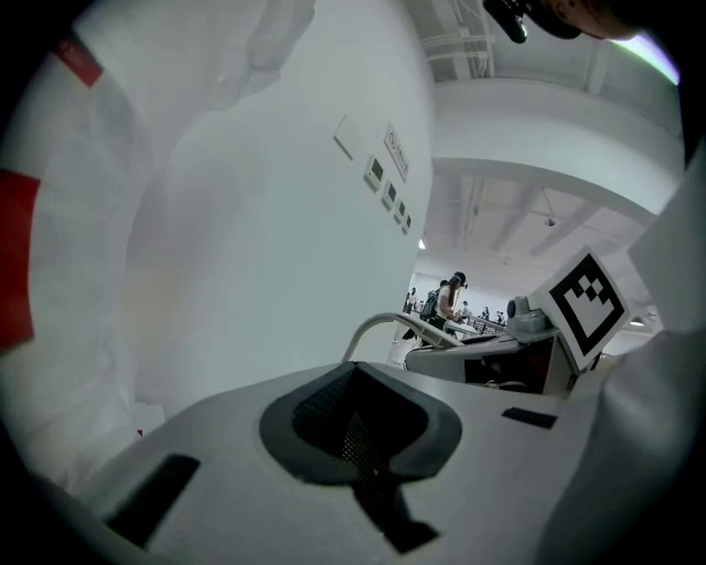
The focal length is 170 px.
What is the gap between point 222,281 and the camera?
0.737 feet

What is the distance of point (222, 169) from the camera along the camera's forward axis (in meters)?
0.18

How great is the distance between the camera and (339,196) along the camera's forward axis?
1.306 feet

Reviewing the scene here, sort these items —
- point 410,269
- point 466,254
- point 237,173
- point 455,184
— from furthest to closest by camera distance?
point 466,254, point 455,184, point 410,269, point 237,173

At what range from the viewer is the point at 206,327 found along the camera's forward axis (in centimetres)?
21.2

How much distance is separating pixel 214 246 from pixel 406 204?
32.82 inches

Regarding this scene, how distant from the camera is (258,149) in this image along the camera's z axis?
0.21 metres

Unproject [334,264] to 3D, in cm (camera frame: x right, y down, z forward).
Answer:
(-5.0, -4.8, 44.8)

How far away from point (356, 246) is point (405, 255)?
0.52m

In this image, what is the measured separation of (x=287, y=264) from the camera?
0.33 m

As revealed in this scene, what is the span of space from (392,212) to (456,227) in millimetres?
4858

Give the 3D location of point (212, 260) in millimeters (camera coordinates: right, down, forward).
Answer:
(-211, -31, 206)

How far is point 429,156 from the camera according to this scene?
1023mm

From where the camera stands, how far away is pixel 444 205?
12.059ft

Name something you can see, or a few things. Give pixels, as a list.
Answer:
- band (382, 317)

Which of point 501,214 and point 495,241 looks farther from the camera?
point 495,241

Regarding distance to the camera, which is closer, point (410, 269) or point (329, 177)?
point (329, 177)

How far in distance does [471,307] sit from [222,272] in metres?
5.77
